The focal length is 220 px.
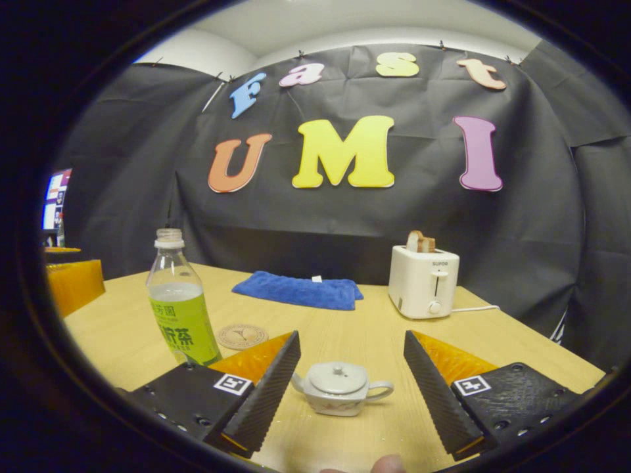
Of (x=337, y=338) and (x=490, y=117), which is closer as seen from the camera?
(x=337, y=338)

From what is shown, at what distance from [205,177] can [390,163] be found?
85.9cm

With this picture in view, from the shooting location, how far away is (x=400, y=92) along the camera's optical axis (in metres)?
0.613

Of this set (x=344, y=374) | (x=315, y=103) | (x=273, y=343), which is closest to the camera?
(x=273, y=343)

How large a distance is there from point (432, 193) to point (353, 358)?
1.882ft

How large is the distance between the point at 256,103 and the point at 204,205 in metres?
0.650

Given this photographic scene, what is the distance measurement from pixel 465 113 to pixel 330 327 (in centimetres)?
91.2

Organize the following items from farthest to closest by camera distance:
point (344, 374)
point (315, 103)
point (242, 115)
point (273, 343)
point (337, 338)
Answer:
point (242, 115) > point (315, 103) > point (337, 338) > point (344, 374) > point (273, 343)

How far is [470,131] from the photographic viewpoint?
46.7cm

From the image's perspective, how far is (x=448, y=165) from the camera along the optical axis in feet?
1.759

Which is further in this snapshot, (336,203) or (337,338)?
(336,203)

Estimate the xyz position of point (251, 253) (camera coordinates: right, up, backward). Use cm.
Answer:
(-25.6, -7.5, -80.0)

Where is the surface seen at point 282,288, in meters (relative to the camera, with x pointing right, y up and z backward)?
(-0.101, -0.168, -0.591)

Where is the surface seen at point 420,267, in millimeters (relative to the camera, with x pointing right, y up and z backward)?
(217, -73, -394)

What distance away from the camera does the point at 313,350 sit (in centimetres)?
30.0

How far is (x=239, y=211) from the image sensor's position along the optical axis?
0.821 metres

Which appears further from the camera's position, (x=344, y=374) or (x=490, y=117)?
(x=490, y=117)

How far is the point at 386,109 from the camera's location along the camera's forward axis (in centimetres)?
63.4

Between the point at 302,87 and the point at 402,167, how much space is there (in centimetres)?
69.4

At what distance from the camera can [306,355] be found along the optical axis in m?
0.284

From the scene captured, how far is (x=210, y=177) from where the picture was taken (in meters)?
0.904

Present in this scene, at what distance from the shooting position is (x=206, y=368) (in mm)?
77

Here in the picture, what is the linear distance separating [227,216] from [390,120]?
0.776 meters
